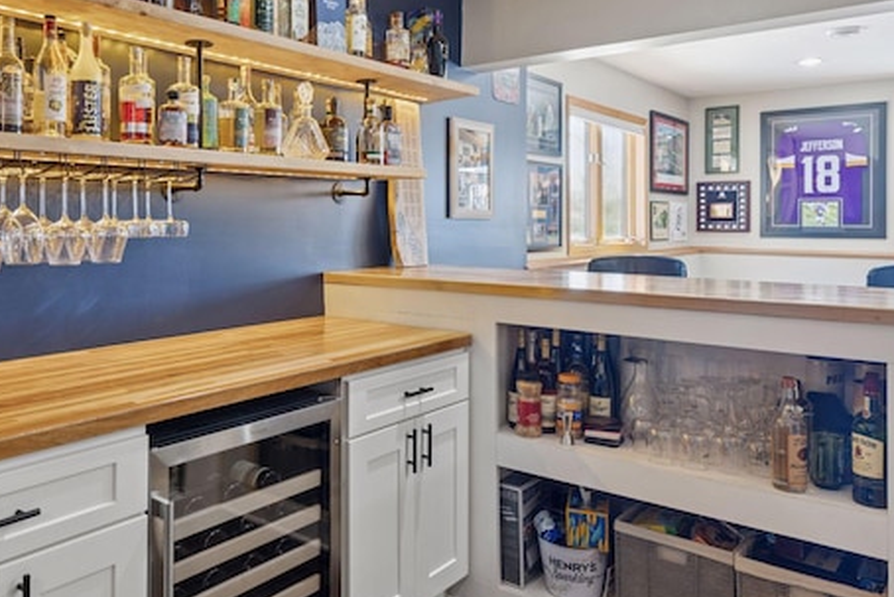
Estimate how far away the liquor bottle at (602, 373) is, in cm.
225.4
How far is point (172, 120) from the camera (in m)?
1.90
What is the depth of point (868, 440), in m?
1.72
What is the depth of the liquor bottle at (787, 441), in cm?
183.7
